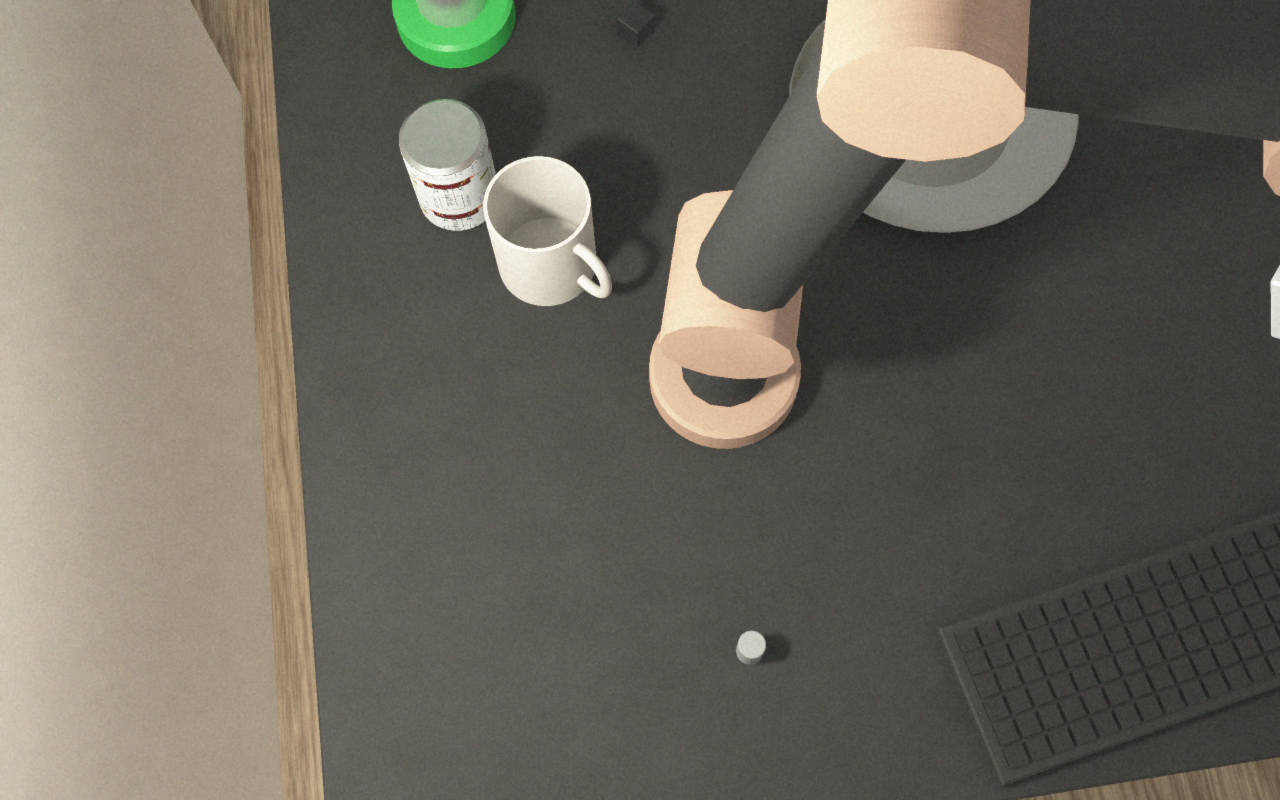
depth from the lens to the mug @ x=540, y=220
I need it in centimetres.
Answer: 122.1 centimetres
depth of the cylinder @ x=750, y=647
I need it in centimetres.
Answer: 105.8 centimetres
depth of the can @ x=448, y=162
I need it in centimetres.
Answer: 112.2 centimetres
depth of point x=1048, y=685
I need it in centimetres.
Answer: 106.4 centimetres
